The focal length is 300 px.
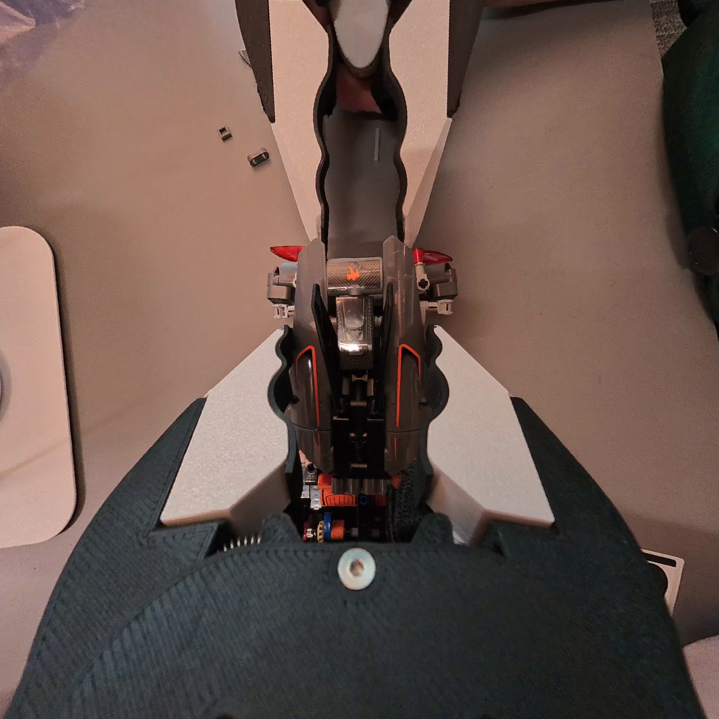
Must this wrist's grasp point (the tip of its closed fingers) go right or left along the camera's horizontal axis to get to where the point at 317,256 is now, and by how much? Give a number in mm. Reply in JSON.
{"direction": "left", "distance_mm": 18}

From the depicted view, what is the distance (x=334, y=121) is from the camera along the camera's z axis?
0.734ft

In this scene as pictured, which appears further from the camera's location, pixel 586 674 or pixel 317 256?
pixel 317 256

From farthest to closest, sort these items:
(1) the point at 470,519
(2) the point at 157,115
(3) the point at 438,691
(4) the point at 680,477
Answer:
(2) the point at 157,115 → (4) the point at 680,477 → (1) the point at 470,519 → (3) the point at 438,691

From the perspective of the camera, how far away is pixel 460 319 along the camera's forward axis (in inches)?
8.46

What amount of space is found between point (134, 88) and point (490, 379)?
327 millimetres

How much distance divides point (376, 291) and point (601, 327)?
0.182 m

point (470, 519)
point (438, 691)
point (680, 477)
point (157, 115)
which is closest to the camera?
point (438, 691)

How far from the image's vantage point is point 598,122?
0.719 feet

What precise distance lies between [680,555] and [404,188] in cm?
29.4

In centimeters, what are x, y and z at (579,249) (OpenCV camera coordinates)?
(15.7, -7.8, 21.5)

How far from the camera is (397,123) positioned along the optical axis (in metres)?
0.222

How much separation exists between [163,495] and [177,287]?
7.83 inches

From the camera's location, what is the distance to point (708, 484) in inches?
8.04

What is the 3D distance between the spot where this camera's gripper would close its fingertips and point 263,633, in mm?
123

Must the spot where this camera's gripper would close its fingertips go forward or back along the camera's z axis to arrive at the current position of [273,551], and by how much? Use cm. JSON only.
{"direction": "back", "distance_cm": 10.0}

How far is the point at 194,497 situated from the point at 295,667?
0.037 metres

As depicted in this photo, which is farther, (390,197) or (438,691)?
(390,197)

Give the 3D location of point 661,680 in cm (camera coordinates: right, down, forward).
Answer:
(4.1, 4.4, 4.1)

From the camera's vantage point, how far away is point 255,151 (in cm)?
22.4

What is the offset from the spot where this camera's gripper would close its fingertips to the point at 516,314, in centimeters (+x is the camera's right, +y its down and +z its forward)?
(11.2, -1.6, 6.2)

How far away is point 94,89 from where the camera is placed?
22.9cm

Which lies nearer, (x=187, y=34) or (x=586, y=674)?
(x=586, y=674)

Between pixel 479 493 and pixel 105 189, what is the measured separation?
0.310 meters

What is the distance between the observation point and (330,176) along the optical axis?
0.222 m

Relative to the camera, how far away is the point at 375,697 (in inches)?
1.47

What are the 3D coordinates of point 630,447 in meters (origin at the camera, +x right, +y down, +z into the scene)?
(0.186, 0.060, 0.207)
